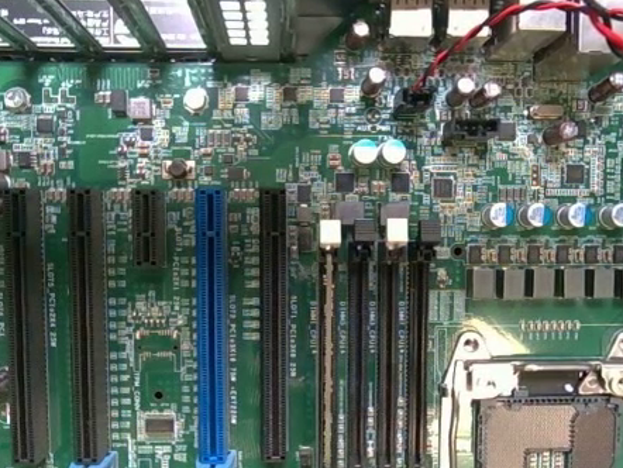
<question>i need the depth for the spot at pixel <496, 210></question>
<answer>The z-distance from the camera to the spot at pixel <496, 210> is 18.6 cm.</answer>
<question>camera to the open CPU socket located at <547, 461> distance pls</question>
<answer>In this image, the depth of the open CPU socket located at <547, 461> is roughly 19.1 cm.</answer>
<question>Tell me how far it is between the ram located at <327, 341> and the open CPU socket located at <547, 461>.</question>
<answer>The direct distance between the ram located at <327, 341> and the open CPU socket located at <547, 461> works out to 9.0 cm.</answer>
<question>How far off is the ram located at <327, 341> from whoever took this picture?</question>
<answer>The ram located at <327, 341> is at a depth of 18.8 cm.</answer>
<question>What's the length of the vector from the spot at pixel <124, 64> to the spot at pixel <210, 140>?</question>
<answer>The estimated distance from the spot at pixel <210, 140> to the spot at pixel <124, 64> is 3.8 cm.</answer>
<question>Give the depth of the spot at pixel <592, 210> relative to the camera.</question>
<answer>The spot at pixel <592, 210> lies at roughly 19.4 cm from the camera.</answer>
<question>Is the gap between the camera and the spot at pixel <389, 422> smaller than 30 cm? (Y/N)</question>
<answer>Y.</answer>
